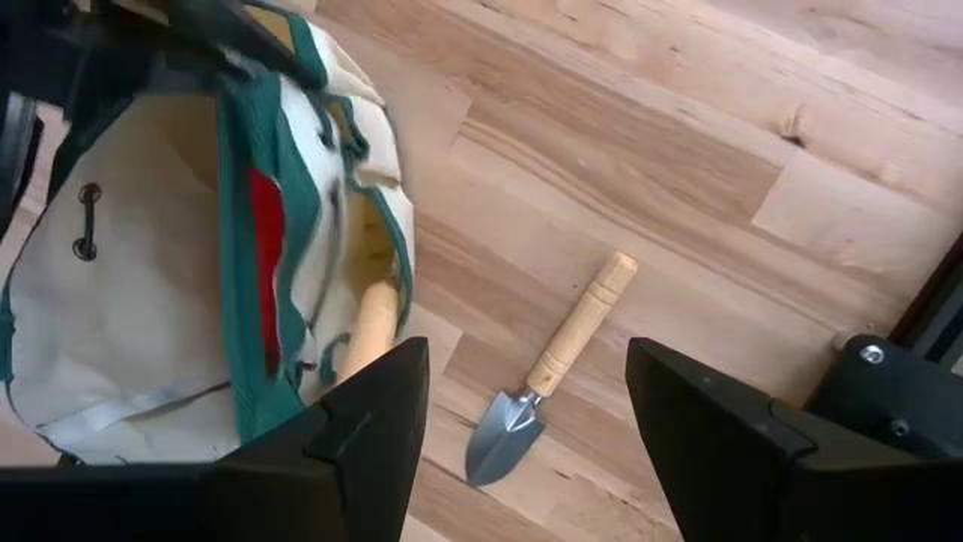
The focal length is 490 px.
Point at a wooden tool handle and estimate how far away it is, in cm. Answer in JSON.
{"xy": [610, 283], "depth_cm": 26.3}
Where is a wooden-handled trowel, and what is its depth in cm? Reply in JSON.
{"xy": [509, 426], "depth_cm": 28.8}
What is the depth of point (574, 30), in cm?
26.6
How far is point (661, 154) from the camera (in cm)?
26.1
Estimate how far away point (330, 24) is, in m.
0.299
